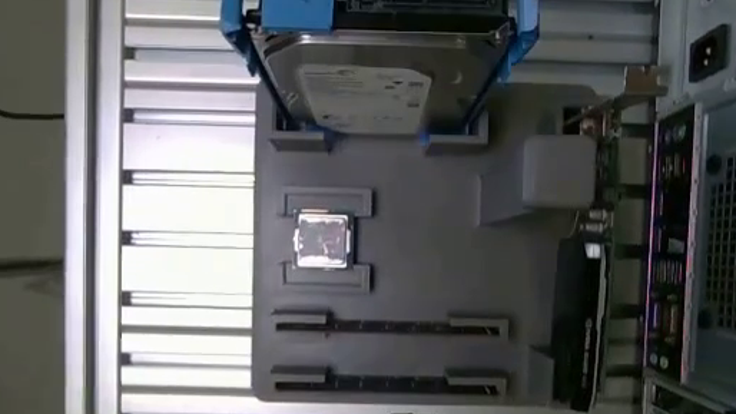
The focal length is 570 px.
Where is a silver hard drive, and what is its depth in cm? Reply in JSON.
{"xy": [381, 72], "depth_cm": 24.5}
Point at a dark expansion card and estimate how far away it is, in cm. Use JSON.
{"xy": [582, 323], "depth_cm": 29.5}
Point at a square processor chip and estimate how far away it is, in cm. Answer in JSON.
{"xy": [320, 238], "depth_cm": 34.8}
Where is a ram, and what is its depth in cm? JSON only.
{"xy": [388, 381], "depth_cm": 36.4}
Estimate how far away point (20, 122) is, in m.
1.139
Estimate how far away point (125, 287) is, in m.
0.367
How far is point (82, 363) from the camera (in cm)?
36.7
